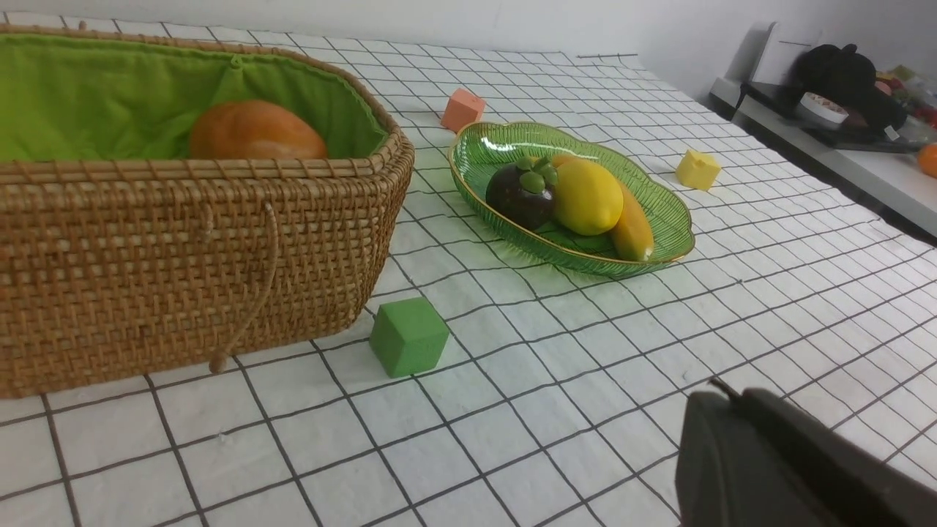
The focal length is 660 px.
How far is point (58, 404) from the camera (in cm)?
34.4
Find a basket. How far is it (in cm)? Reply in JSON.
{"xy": [147, 249], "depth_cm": 32.1}
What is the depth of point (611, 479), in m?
0.422
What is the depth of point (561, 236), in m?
0.630
